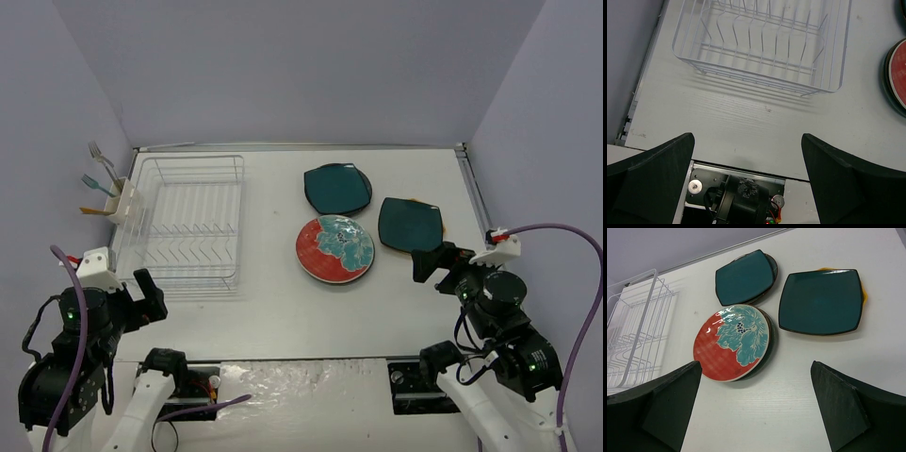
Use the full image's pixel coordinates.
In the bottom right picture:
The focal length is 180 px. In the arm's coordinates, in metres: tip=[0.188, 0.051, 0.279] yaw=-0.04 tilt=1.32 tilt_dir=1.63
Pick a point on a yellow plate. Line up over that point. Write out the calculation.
Yellow plate: at (865, 298)
Spot straight below the gripper: (804, 402)
Error right in the image ≈ 0.158 m
Error up in the image ≈ 0.210 m
Image right, in the arm's axes = (cos(yaw), sin(yaw)) = (cos(-0.04), sin(-0.04)) = (0.999, -0.040)
Image up, in the arm's axes = (-sin(yaw), cos(yaw)) = (0.040, 0.999)
Move = error right · image right + error up · image up = 0.158 · (0.999, -0.040) + 0.210 · (0.040, 0.999) = (0.166, 0.203) m
Goal = tip + move = (0.188, 0.051) + (0.166, 0.203) = (0.354, 0.254) m
Distance to move = √(0.166² + 0.203²) = 0.262 m
Lined up already (within 0.02 m)? 0.262 ≥ 0.02, so no
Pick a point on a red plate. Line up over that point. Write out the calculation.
Red plate: at (732, 343)
Spot straight below the gripper: (804, 402)
Error right in the image ≈ -0.163 m
Error up in the image ≈ 0.150 m
Image right, in the arm's axes = (cos(yaw), sin(yaw)) = (cos(-0.04), sin(-0.04)) = (0.999, -0.040)
Image up, in the arm's axes = (-sin(yaw), cos(yaw)) = (0.040, 0.999)
Move = error right · image right + error up · image up = -0.163 · (0.999, -0.040) + 0.150 · (0.040, 0.999) = (-0.157, 0.156) m
Goal = tip + move = (0.188, 0.051) + (-0.157, 0.156) = (0.031, 0.207) m
Distance to move = √((-0.157)² + 0.156²) = 0.221 m
Lined up already (within 0.02 m)? 0.221 ≥ 0.02, so no
